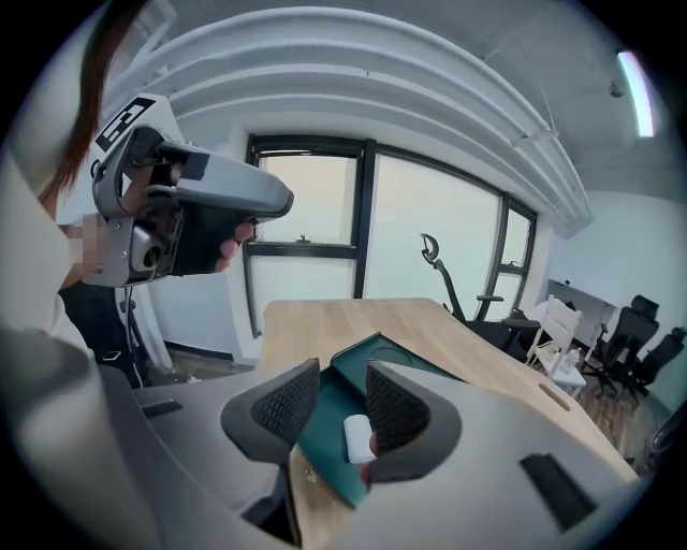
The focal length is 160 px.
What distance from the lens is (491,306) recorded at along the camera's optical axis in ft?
5.841

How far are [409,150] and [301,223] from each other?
3.545 feet

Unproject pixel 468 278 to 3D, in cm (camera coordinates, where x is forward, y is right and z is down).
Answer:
(159.8, 141.7, 1.1)

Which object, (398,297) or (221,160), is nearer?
(221,160)

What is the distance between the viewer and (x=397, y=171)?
1.170 metres

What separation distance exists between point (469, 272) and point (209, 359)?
2712mm

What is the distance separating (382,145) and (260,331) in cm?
190.8

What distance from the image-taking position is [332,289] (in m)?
1.366

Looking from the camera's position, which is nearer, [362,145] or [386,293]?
[362,145]

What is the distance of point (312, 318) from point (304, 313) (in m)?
0.051

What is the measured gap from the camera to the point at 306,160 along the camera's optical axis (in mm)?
1045

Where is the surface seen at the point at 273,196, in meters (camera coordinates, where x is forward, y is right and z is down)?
(0.106, -0.054, -0.061)

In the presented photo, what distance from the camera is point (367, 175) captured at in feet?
3.513

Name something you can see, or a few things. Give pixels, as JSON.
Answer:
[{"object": "box", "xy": [321, 430]}]

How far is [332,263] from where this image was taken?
129.8 centimetres

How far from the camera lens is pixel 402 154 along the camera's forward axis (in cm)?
109.0

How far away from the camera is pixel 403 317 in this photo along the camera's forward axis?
608 mm
